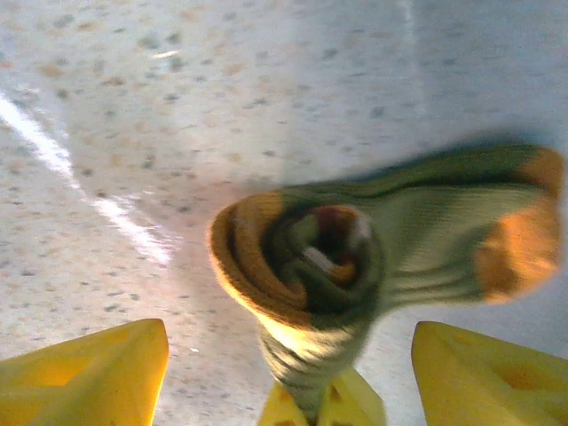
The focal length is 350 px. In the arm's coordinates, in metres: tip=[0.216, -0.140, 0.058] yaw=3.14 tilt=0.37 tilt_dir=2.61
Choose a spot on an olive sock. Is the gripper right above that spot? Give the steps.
Olive sock: pixel (311, 267)
Where the gripper would land: (286, 334)
Error right in the picture ≈ 0.012 m
Error up in the picture ≈ 0.008 m
Picture right, in the arm's axes = (cos(yaw), sin(yaw)) = (cos(3.14), sin(3.14)) = (-1.000, 0.002)
Picture up, in the arm's axes = (-sin(yaw), cos(yaw)) = (-0.002, -1.000)
Move = error right · picture right + error up · picture up = 0.012 · (-1.000, 0.002) + 0.008 · (-0.002, -1.000) = (-0.012, -0.008) m
New position = tip + move = (0.216, -0.140) + (-0.012, -0.008) = (0.204, -0.148) m
Length of the move = √((-0.012)² + (-0.008)²) = 0.014 m
Lined up (within 0.02 m)? 0.014 < 0.02, so yes
